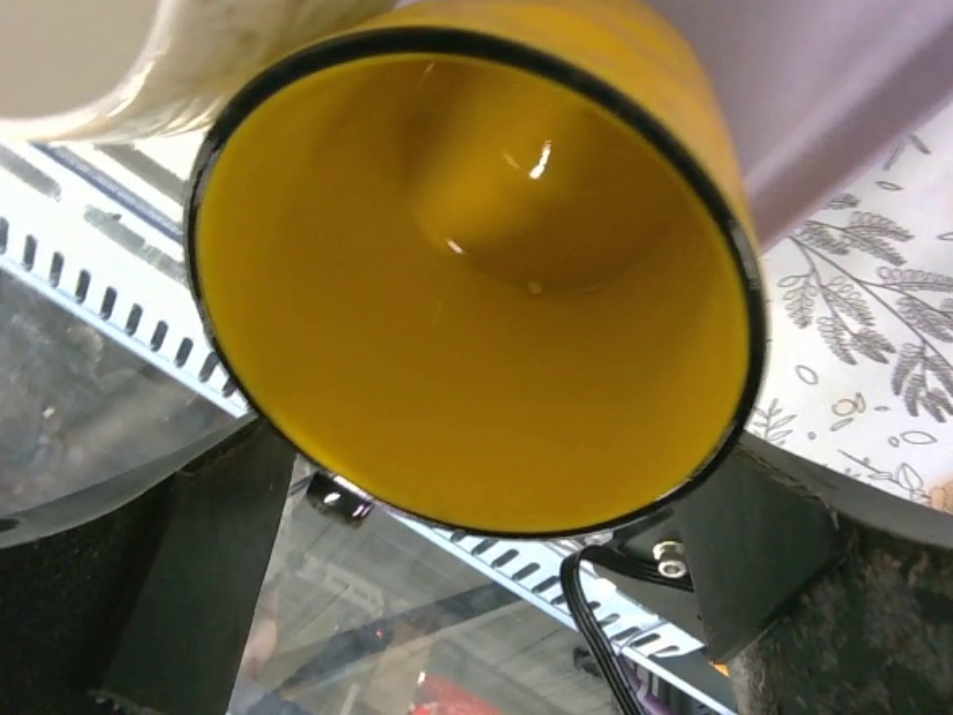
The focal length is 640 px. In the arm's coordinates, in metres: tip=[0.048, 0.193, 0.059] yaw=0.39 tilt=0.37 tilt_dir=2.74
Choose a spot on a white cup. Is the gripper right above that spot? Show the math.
White cup: pixel (94, 38)
Where the gripper would land: (525, 297)
Offset right in the image ≈ -0.053 m
Offset up in the image ≈ 0.084 m
Image right, in the arm's axes = (cos(yaw), sin(yaw)) = (cos(0.39), sin(0.39)) = (0.925, 0.380)
Image up, in the arm's axes = (-sin(yaw), cos(yaw)) = (-0.380, 0.925)
Move = offset right · image right + offset up · image up = -0.053 · (0.925, 0.380) + 0.084 · (-0.380, 0.925) = (-0.081, 0.058) m
Goal = tip + move = (0.048, 0.193) + (-0.081, 0.058) = (-0.033, 0.251) m
Length of the move = √((-0.081)² + 0.058²) = 0.100 m
Lined up (within 0.02 m)? 0.100 ≥ 0.02, so no
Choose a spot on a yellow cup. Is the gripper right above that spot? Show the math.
Yellow cup: pixel (472, 252)
Where the gripper would land: (525, 297)
Offset right in the image ≈ -0.011 m
Offset up in the image ≈ 0.022 m
Image right, in the arm's axes = (cos(yaw), sin(yaw)) = (cos(0.39), sin(0.39)) = (0.925, 0.380)
Image up, in the arm's axes = (-sin(yaw), cos(yaw)) = (-0.380, 0.925)
Move = offset right · image right + offset up · image up = -0.011 · (0.925, 0.380) + 0.022 · (-0.380, 0.925) = (-0.019, 0.016) m
Goal = tip + move = (0.048, 0.193) + (-0.019, 0.016) = (0.029, 0.209) m
Length of the move = √((-0.019)² + 0.016²) = 0.025 m
Lined up (within 0.02 m)? 0.025 ≥ 0.02, so no
